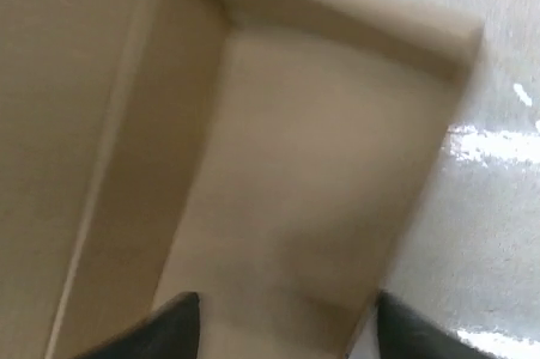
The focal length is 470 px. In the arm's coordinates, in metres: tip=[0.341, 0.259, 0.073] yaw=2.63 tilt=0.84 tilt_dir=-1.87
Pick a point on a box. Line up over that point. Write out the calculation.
Box: at (217, 79)
Going straight down, the gripper lands at: (314, 281)
Gap right in the image ≈ -0.039 m
Gap up in the image ≈ 0.081 m
Image right, in the arm's axes = (cos(yaw), sin(yaw)) = (cos(2.63), sin(2.63)) = (-0.872, 0.490)
Image up, in the arm's axes = (-sin(yaw), cos(yaw)) = (-0.490, -0.872)
Move = gap right × image right + gap up × image up = -0.039 × (-0.872, 0.490) + 0.081 × (-0.490, -0.872) = (-0.006, -0.090) m
New position = tip + move = (0.341, 0.259) + (-0.006, -0.090) = (0.335, 0.169) m
Length of the move = √((-0.006)² + (-0.090)²) = 0.090 m
Already lined up (within 0.02 m)? 0.090 ≥ 0.02, so no
